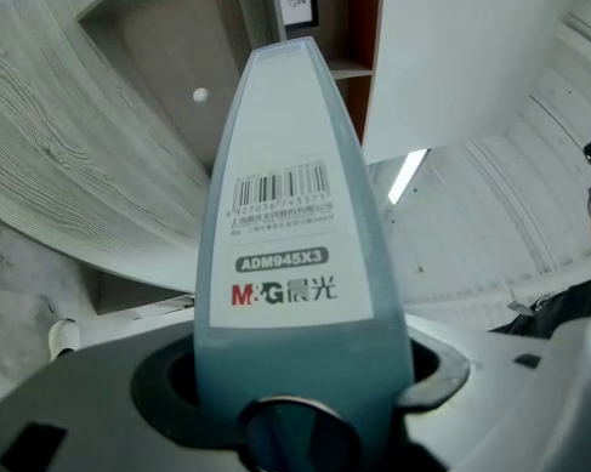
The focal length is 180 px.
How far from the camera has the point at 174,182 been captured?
0.411 metres

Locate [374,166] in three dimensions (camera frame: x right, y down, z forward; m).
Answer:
(1.562, -1.376, 3.294)

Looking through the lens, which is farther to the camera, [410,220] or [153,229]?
[410,220]

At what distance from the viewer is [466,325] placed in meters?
1.951

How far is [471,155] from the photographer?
1.314 metres

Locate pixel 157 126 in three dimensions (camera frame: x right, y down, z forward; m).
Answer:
(-0.353, -0.266, 0.359)

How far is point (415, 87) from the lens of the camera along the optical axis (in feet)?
1.652

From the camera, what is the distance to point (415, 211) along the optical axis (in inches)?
101.09

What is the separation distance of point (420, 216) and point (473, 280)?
48.25 inches

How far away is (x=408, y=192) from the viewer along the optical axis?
102.27 inches

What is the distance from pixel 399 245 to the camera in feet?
10.890

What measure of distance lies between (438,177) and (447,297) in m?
1.896

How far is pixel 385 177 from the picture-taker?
3069 millimetres

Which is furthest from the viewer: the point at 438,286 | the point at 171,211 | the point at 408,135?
the point at 438,286

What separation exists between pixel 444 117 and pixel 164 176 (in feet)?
3.966

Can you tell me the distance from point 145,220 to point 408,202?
3257mm

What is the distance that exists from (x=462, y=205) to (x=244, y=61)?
2.473 m

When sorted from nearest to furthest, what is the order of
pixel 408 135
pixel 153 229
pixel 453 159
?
pixel 153 229
pixel 408 135
pixel 453 159

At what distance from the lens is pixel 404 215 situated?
9.494ft

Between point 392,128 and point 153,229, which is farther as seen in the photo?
point 392,128

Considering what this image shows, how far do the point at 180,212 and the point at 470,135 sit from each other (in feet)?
5.351

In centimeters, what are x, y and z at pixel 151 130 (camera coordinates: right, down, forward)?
(-34.4, -24.0, 33.3)

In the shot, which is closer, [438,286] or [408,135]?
[408,135]
